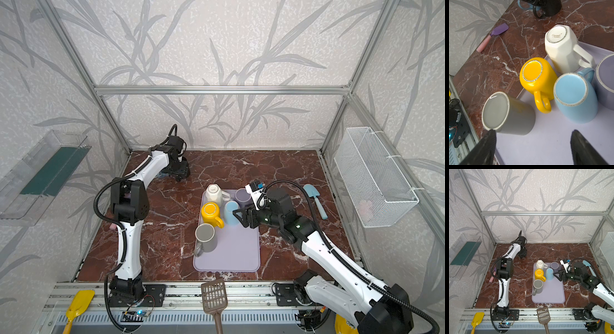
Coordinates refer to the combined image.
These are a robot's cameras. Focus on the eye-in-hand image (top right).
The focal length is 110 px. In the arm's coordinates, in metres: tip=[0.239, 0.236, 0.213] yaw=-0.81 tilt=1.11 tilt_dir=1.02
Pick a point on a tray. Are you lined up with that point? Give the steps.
Tray: pixel (610, 134)
Going straight down, the gripper lands at: (573, 142)
Error right in the image ≈ 0.073 m
Error up in the image ≈ 0.011 m
Image right, in the arm's axes = (cos(yaw), sin(yaw)) = (cos(-0.81), sin(-0.81)) = (0.689, -0.724)
Image up, in the arm's axes = (-sin(yaw), cos(yaw)) = (0.724, 0.689)
Move = error right * image right + error up * image up = 0.073 * (0.689, -0.724) + 0.011 * (0.724, 0.689) = (0.058, -0.045) m
Goal = tip + move = (0.239, 0.236) + (0.058, -0.045) = (0.297, 0.191) m
Distance to move = sqrt(0.058^2 + (-0.045)^2) = 0.073 m
Lined up (within 0.02 m)? 0.073 >= 0.02, so no
